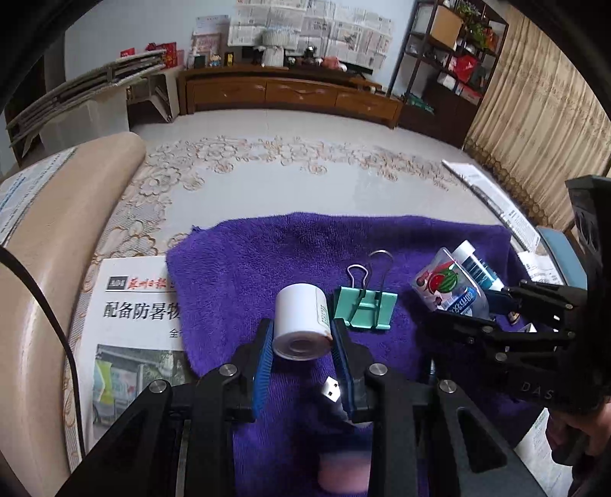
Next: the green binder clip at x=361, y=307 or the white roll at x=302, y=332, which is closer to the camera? the white roll
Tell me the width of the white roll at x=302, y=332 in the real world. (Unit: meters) 0.026 metres
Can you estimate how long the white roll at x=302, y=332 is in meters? 0.041 metres
